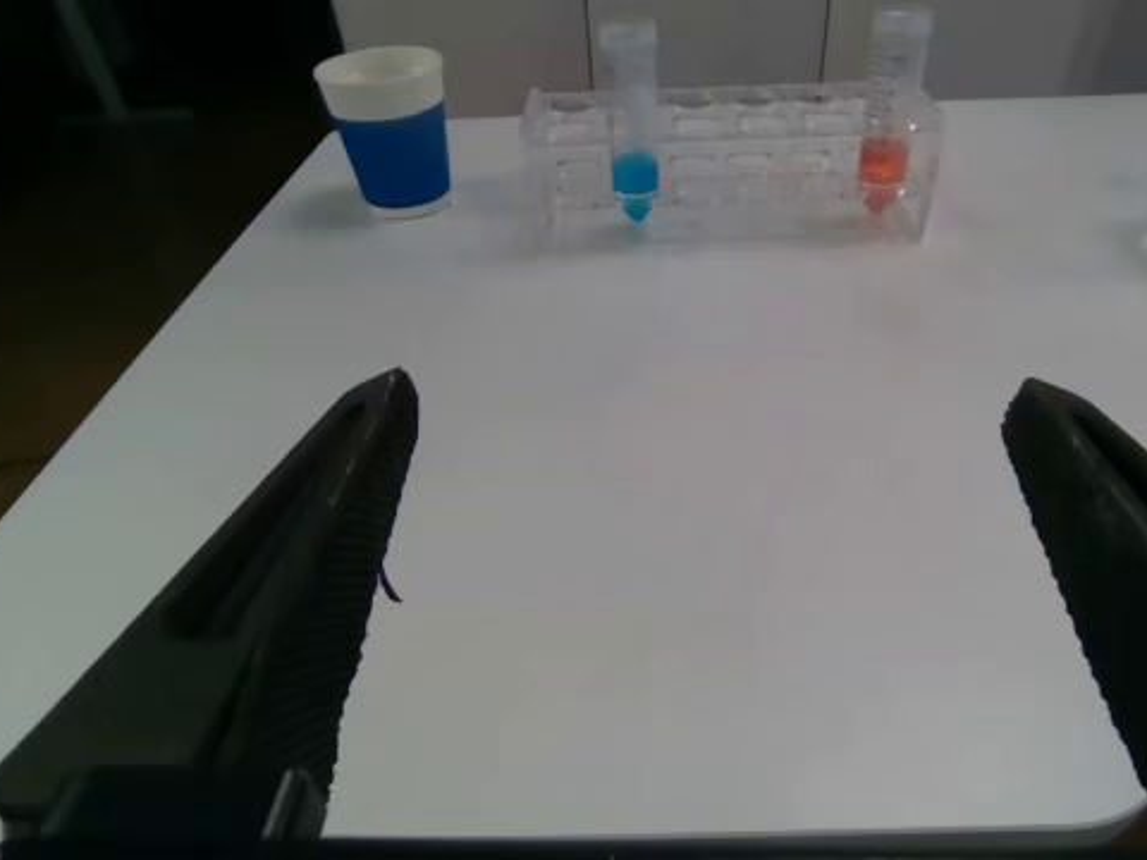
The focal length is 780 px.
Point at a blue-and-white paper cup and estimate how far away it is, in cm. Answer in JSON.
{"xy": [378, 82], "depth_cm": 44.9}
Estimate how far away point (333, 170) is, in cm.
58.5
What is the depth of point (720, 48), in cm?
129.8
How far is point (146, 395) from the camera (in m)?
0.379
